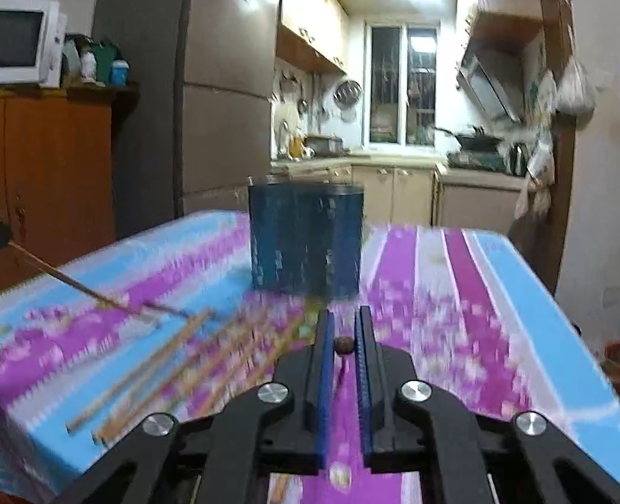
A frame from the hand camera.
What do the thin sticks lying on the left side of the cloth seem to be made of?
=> Wood or bamboo
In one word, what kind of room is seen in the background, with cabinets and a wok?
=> Kitchen
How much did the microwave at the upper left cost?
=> Can't tell from the photo
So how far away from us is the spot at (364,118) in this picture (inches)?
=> 141.1
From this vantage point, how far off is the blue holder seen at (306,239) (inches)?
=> 17.3
